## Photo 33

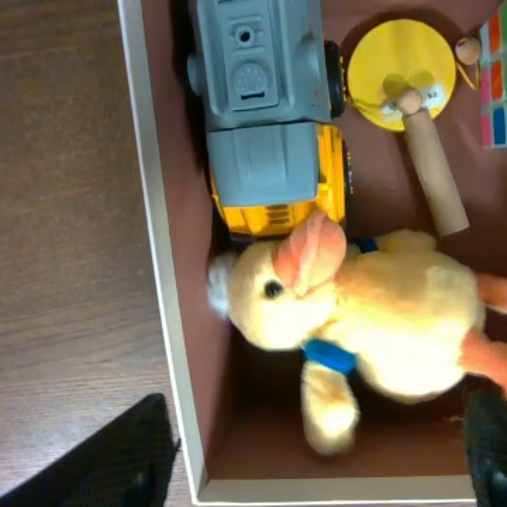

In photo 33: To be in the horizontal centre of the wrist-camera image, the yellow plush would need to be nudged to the left.
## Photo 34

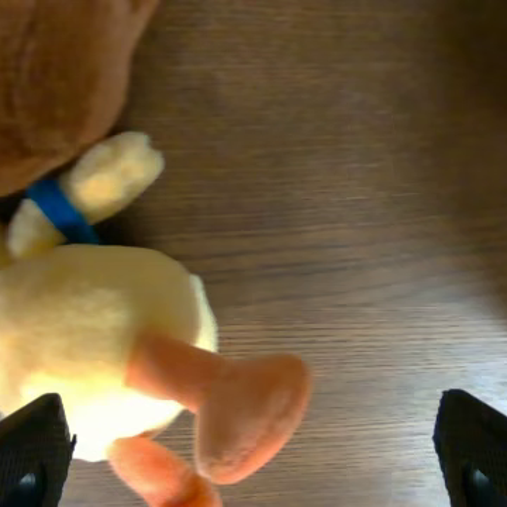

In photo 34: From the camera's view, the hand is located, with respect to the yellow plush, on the right.
